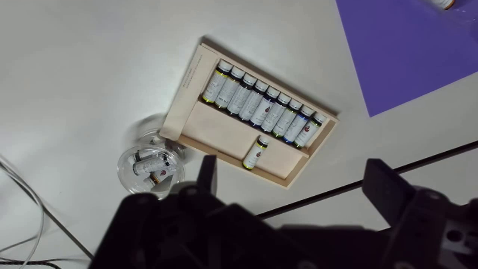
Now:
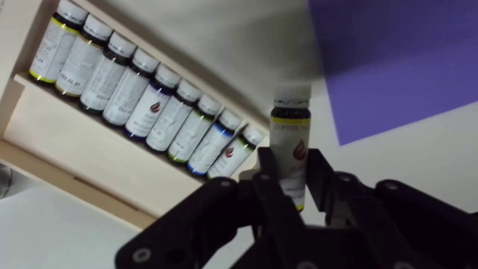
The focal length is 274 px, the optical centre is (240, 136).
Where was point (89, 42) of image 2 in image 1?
[234, 80]
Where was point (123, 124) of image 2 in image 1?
[249, 120]
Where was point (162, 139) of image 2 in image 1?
[271, 125]
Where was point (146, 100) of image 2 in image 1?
[263, 106]
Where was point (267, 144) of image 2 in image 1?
[327, 122]
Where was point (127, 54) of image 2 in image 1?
[253, 84]
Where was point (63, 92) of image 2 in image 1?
[219, 106]
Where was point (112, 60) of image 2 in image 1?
[245, 88]
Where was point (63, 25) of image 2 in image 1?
[221, 73]
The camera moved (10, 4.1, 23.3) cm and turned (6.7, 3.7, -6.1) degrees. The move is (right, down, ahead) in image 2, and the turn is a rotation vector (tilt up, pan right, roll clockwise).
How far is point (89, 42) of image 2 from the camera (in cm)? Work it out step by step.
Match in image 1: (234, 80)
Lens distortion: small
Without the rotation = (234, 80) rotated by (-6.7, -3.7, 6.1) degrees = (221, 111)
Parallax in x = 221 - 89 = 132 px
Pixels from centre = 221 - 240 = -19 px
Depth = (focal length * move right - pixels from centre * move ahead) / parallax = (274 * 10 - (-19) * 23.3) / 132 = (2740 - (-442.7)) / 132 = 3182.7 / 132 = 24.1 cm
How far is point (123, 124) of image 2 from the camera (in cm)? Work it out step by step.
Match in image 1: (249, 120)
Lens distortion: small
Without the rotation = (249, 120) rotated by (-6.7, -3.7, 6.1) degrees = (231, 152)
Parallax in x = 231 - 123 = 108 px
Pixels from centre = 231 - 240 = -9 px
Depth = (focal length * move right - pixels from centre * move ahead) / parallax = (274 * 10 - (-9) * 23.3) / 108 = (2740 - (-209.7)) / 108 = 2949.7 / 108 = 27.3 cm
